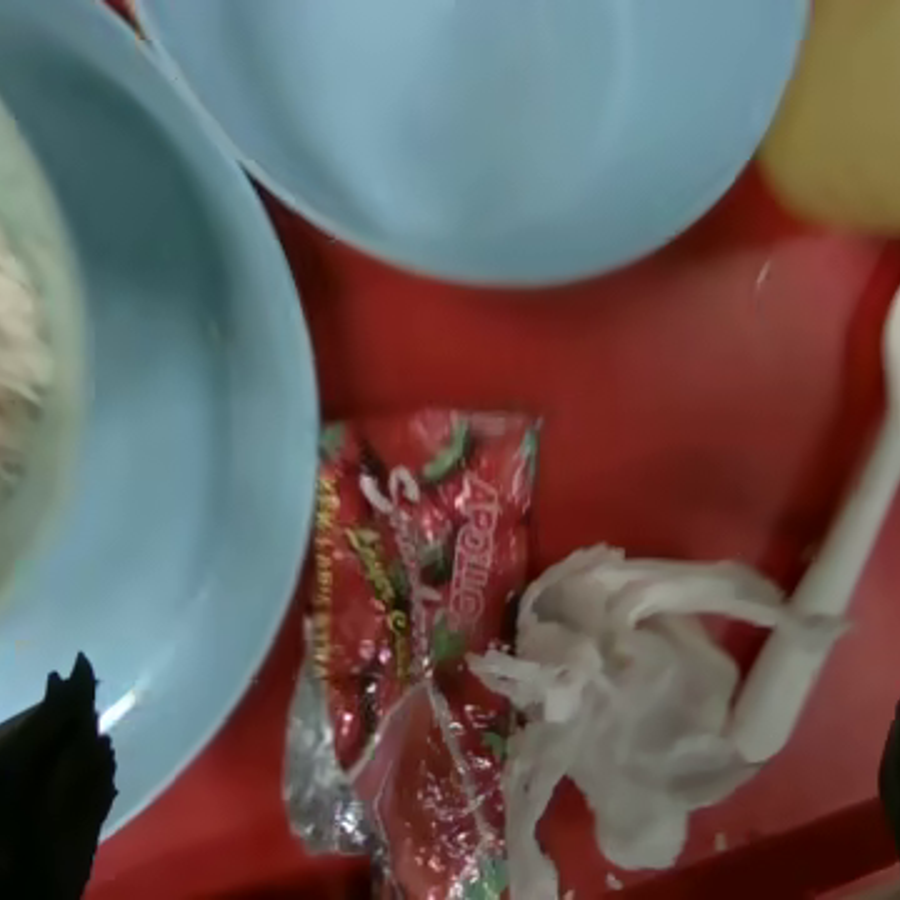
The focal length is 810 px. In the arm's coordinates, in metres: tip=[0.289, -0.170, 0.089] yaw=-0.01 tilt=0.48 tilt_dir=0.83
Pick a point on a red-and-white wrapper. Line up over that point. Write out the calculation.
Red-and-white wrapper: pixel (423, 656)
Spot straight below the gripper: (361, 572)
Error right in the picture ≈ 0.014 m
Error up in the picture ≈ -0.021 m
Picture right, in the arm's axes = (cos(yaw), sin(yaw)) = (cos(-0.01), sin(-0.01)) = (1.000, -0.010)
Picture up, in the arm's axes = (-sin(yaw), cos(yaw)) = (0.010, 1.000)
Move = error right × picture right + error up × picture up = 0.014 × (1.000, -0.010) + (-0.021) × (0.010, 1.000) = (0.014, -0.021) m
New position = tip + move = (0.289, -0.170) + (0.014, -0.021) = (0.303, -0.191) m
Length of the move = √(0.014² + (-0.021)²) = 0.025 m
Lined up to begin with (within 0.02 m)? 0.025 ≥ 0.02, so no
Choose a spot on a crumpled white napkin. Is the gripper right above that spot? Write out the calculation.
Crumpled white napkin: pixel (633, 681)
Spot straight below the gripper: (361, 572)
Error right in the picture ≈ 0.067 m
Error up in the picture ≈ -0.032 m
Picture right, in the arm's axes = (cos(yaw), sin(yaw)) = (cos(-0.01), sin(-0.01)) = (1.000, -0.010)
Picture up, in the arm's axes = (-sin(yaw), cos(yaw)) = (0.010, 1.000)
Move = error right × picture right + error up × picture up = 0.067 × (1.000, -0.010) + (-0.032) × (0.010, 1.000) = (0.067, -0.033) m
New position = tip + move = (0.289, -0.170) + (0.067, -0.033) = (0.356, -0.203) m
Length of the move = √(0.067² + (-0.033)²) = 0.075 m
Lined up (within 0.02 m)? 0.075 ≥ 0.02, so no
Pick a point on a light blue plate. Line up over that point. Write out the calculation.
Light blue plate: pixel (208, 501)
Spot straight below the gripper: (361, 572)
Error right in the picture ≈ -0.031 m
Error up in the picture ≈ 0.016 m
Picture right, in the arm's axes = (cos(yaw), sin(yaw)) = (cos(-0.01), sin(-0.01)) = (1.000, -0.010)
Picture up, in the arm's axes = (-sin(yaw), cos(yaw)) = (0.010, 1.000)
Move = error right × picture right + error up × picture up = -0.031 × (1.000, -0.010) + 0.016 × (0.010, 1.000) = (-0.031, 0.016) m
New position = tip + move = (0.289, -0.170) + (-0.031, 0.016) = (0.258, -0.154) m
Length of the move = √((-0.031)² + 0.016²) = 0.035 m
Lined up to begin with (within 0.02 m)? 0.035 ≥ 0.02, so no
